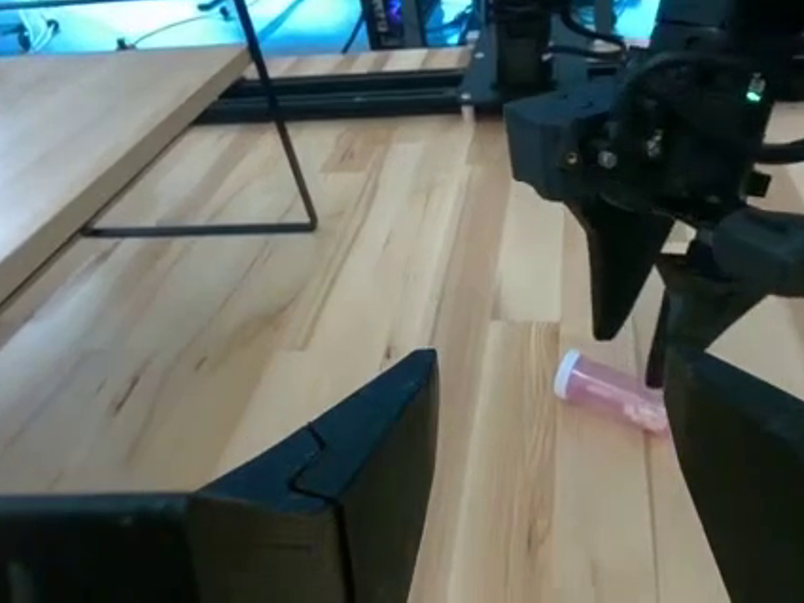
Input: What is the two-direction offset between the gripper axis and the pink bottle? Give it in m. Roughly is fine.
Output: Slide 0.04 m right and 0.11 m down.
Input: Do you know how far the fingertips are from the white cap @ (574, 354)? Give it in m. Roughly is fine.
Output: 0.22 m, roughly.
Input: How far to go forward till I'm level with the pink bottle? Give it in m. Roughly is fine.
Output: It's 0.18 m.
